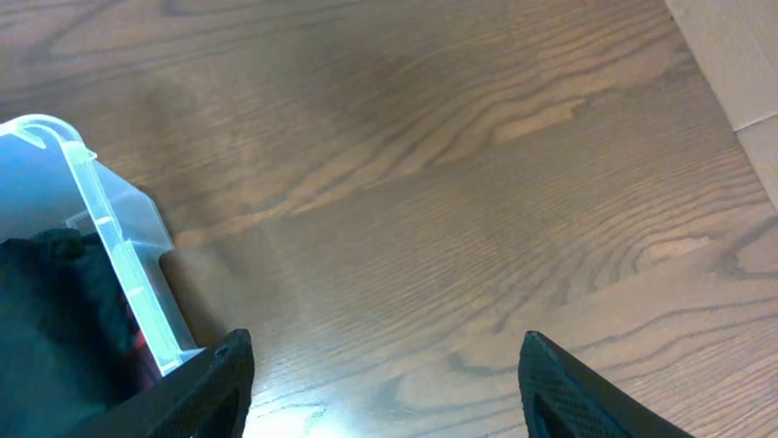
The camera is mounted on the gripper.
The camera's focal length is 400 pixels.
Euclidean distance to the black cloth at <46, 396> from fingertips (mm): 277
